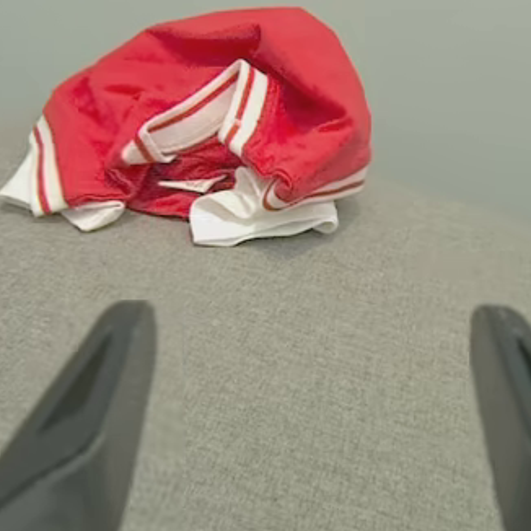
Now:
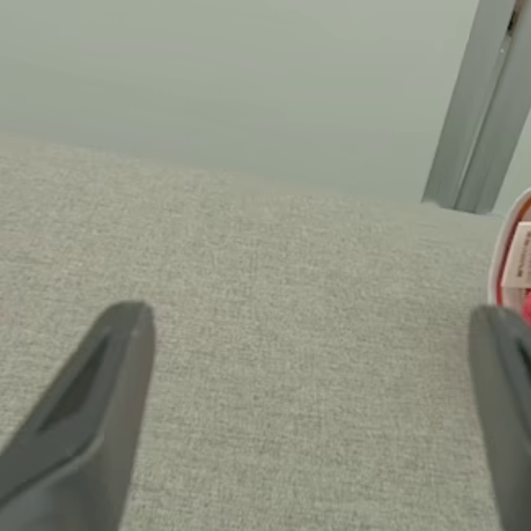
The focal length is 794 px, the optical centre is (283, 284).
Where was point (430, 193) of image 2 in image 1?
out of view
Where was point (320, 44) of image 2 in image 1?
out of view
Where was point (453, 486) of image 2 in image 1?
out of view
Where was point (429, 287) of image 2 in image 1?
out of view
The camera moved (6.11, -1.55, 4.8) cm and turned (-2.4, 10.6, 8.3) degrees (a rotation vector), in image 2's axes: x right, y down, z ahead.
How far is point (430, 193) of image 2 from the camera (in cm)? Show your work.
In image 1: out of view, so can't triangulate
Estimated depth ≈ 79.4 cm
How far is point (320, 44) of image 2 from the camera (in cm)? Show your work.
In image 1: out of view, so can't triangulate
Estimated depth ≈ 72.0 cm
